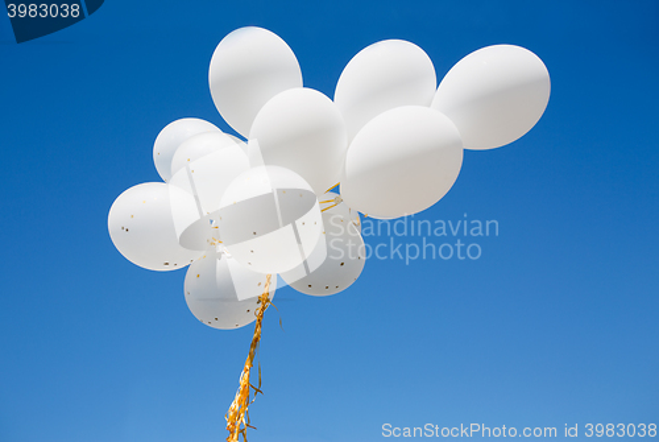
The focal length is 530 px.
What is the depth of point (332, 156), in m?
1.32
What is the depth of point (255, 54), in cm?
141.6
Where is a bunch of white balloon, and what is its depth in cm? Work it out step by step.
Location: (310, 158)
Endpoints: (120, 250), (539, 60)
Apparent size = √((539 − 120)² + (250 − 60)²) = 460 px
Physical size ≈ 116.3 cm
Depth = focal length × physical size ÷ apparent size = 530 × 116.3 ÷ 460 = 134.0 cm
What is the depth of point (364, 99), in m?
1.40
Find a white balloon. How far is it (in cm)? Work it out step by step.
Location: (494, 95)
Endpoints: (451, 119), (546, 67)
Apparent size = √((546 − 451)² + (119 − 67)²) = 108 px
Physical size ≈ 26.9 cm
Depth = focal length × physical size ÷ apparent size = 530 × 26.9 ÷ 108 = 132.0 cm
